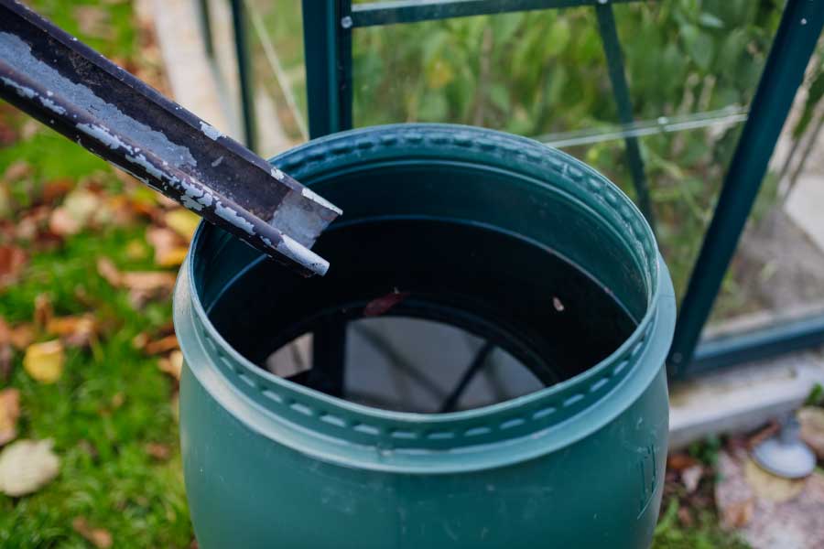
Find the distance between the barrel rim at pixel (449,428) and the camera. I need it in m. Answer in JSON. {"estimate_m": 1.10}
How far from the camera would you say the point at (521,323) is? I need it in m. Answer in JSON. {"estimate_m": 1.55}
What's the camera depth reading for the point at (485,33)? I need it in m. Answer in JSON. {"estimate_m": 1.65}
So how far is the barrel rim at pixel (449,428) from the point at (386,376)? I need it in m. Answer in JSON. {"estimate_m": 0.44}
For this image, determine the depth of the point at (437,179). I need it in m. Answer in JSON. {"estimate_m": 1.44}
